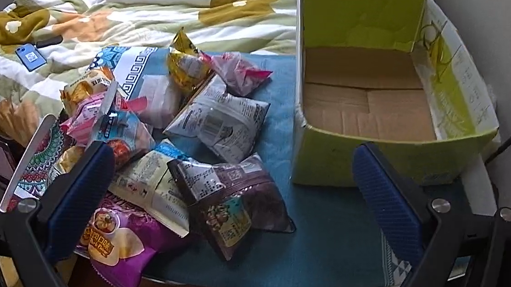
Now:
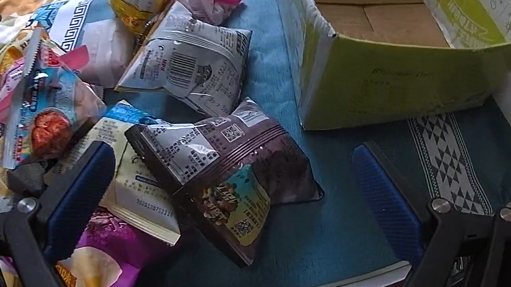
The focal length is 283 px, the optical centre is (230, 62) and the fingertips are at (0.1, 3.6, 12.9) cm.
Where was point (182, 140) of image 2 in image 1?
[202, 174]
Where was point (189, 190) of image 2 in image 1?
[200, 205]
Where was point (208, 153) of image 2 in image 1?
[217, 184]
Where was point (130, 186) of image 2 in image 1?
[163, 196]
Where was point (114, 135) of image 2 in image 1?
[159, 163]
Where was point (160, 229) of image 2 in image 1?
[177, 226]
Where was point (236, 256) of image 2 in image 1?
[221, 253]
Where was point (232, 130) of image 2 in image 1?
[235, 173]
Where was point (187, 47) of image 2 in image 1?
[218, 113]
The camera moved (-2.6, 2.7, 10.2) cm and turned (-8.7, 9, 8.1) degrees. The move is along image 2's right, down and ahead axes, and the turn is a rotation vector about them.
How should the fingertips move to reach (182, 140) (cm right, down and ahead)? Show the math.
In image 1: (202, 174)
Lens distortion: too large to triangulate
Depth ≈ 16.5 cm
Right of the camera ≈ -2.9 cm
Down from the camera ≈ 4.7 cm
Offset = (right, down, depth) - fingertips = (-2.9, 4.7, 16.5) - (0.1, 3.6, 12.9) = (-3.0, 1.1, 3.6) cm
If I closed now, would that point be between the fingertips? no
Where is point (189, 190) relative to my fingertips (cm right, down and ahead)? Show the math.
In image 1: (200, 205)
Lens distortion: too large to triangulate
Depth ≈ 15.4 cm
Right of the camera ≈ -2.4 cm
Down from the camera ≈ 7.6 cm
Offset = (right, down, depth) - fingertips = (-2.4, 7.6, 15.4) - (0.1, 3.6, 12.9) = (-2.5, 4.0, 2.5) cm
If I closed now, would that point be between the fingertips? no
